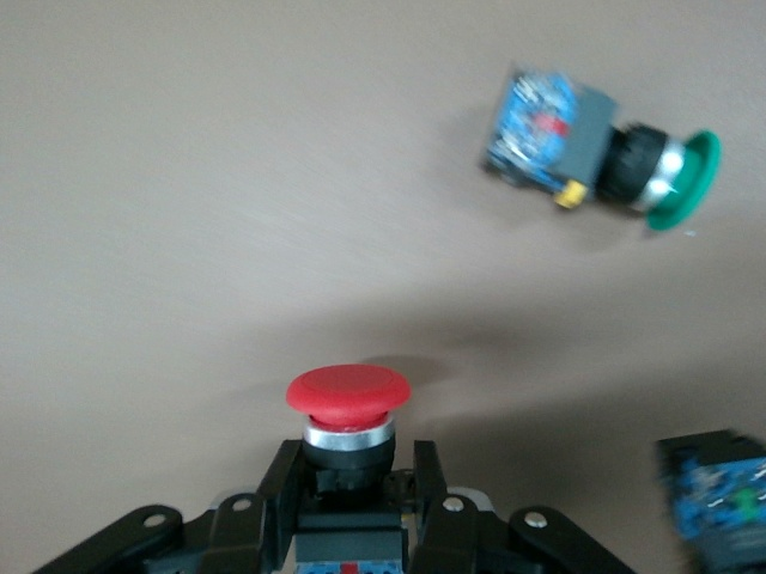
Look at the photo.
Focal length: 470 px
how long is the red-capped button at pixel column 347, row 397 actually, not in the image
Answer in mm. ~37 mm.
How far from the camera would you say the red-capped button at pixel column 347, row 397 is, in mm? ~134 mm.
